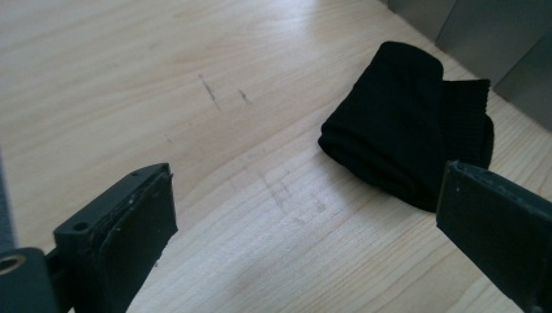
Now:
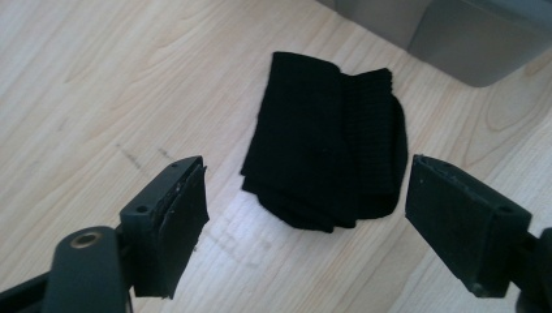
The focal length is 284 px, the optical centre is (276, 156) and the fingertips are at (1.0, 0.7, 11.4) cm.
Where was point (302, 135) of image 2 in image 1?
[399, 106]
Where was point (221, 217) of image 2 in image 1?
[282, 166]
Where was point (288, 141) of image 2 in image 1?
[384, 107]
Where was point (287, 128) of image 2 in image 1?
[385, 97]
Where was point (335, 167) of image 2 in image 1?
[427, 139]
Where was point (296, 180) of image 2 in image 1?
[387, 138]
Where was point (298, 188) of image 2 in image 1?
[388, 145]
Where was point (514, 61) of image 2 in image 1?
out of view
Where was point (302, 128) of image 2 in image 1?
[400, 101]
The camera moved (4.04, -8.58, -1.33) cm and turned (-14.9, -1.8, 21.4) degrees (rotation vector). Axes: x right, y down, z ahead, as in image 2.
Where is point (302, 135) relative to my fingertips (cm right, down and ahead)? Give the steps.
Same point in image 1: (399, 106)
Lens distortion: small
Corrected for the turn = (399, 106) rotated by (14.9, 1.8, -21.4) degrees = (379, -26)
Shift in y = -26 - 135 = -161 px
Pixels from centre = -26 - 156 = -182 px
Depth = (focal length * move down - pixels from centre * move ahead) / shift = (284 * (-8.58) - (-182) * (-1.33)) / (-161) = (-2436.72 - 242.06) / (-161) = -2678.78 / (-161) = 16.6 cm
Right of the camera = (x - centre x) * depth / focal length = (302 - 276) * 16.6 / 284 = 1.5 cm
Down from the camera = (y - centre y) * depth / focal length = (135 - 156) * 16.6 / 284 = -1.2 cm
From the fingertips = (right, down, depth) - fingertips = (1.5, -1.2, 16.6) - (1.0, 0.7, 11.4) = (0.5, -1.9, 5.2) cm
Between the fingers? no
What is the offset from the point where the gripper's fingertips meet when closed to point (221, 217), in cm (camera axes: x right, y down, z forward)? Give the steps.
Same point in image 1: (282, 166)
Lens distortion: small
Corrected for the turn = (282, 166) rotated by (14.9, 1.8, -21.4) degrees = (280, 88)
Shift in y = 88 - 217 = -129 px
Pixels from centre = 88 - 156 = -68 px
Depth = (focal length * move down - pixels from centre * move ahead) / shift = (284 * (-8.58) - (-68) * (-1.33)) / (-129) = (-2436.72 - 90.44) / (-129) = -2527.16 / (-129) = 19.6 cm
Right of the camera = (x - centre x) * depth / focal length = (221 - 276) * 19.6 / 284 = -3.8 cm
Down from the camera = (y - centre y) * depth / focal length = (217 - 156) * 19.6 / 284 = 4.2 cm
From the fingertips = (right, down, depth) - fingertips = (-3.8, 4.2, 19.6) - (1.0, 0.7, 11.4) = (-4.8, 3.5, 8.2) cm
Between the fingers? no
